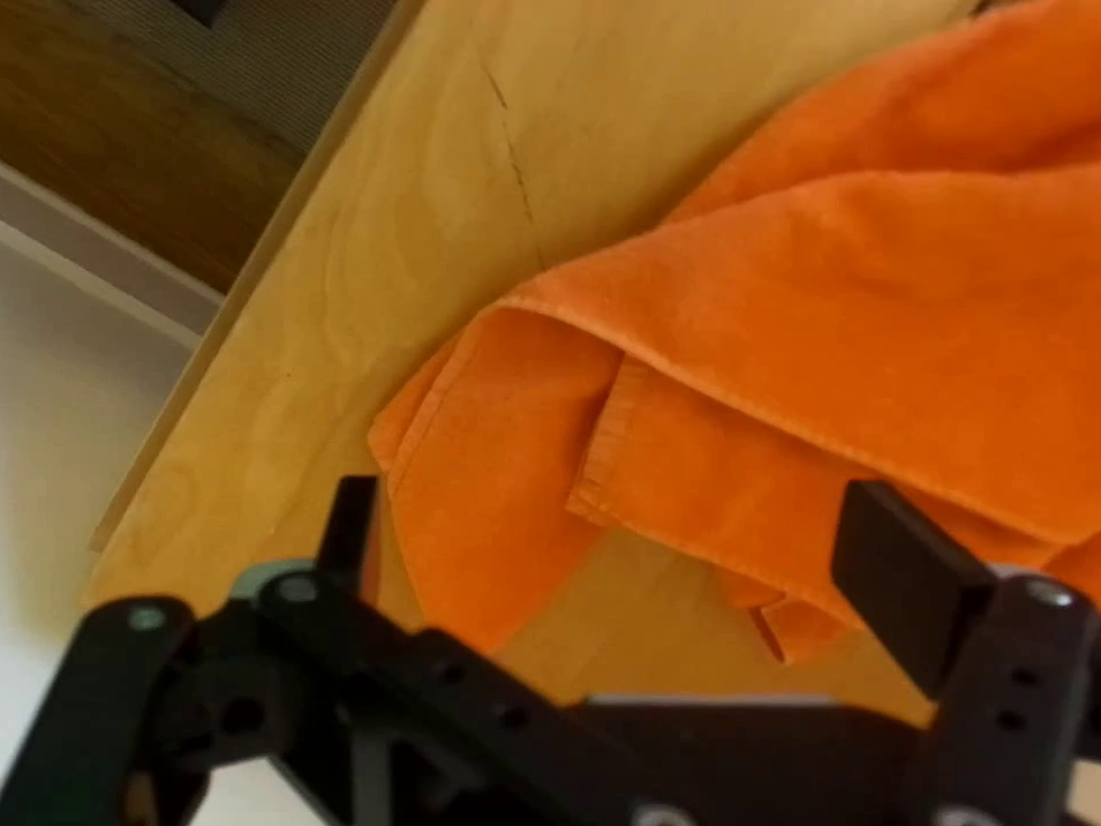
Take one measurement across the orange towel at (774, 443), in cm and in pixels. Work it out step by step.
Real size ≈ 26.1 cm
Opposite edges: (774, 119), (774, 645)
Size in pixels = 645 − 119 = 526 px
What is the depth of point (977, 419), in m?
0.38
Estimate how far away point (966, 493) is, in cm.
38.4
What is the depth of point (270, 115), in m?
1.09
